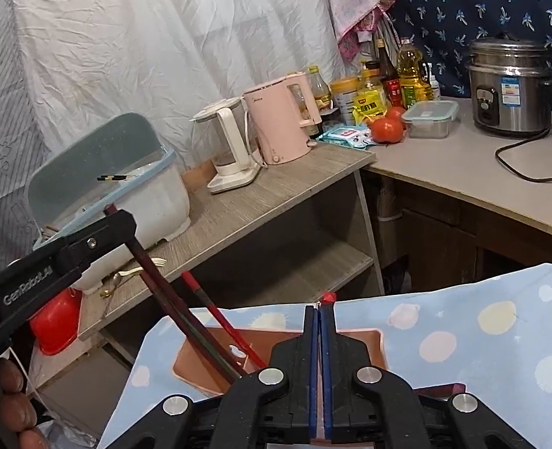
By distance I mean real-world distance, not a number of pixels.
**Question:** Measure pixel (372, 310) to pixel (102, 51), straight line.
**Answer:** 917 mm.

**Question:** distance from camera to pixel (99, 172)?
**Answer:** 716 mm.

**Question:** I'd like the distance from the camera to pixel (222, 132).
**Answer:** 781 mm.

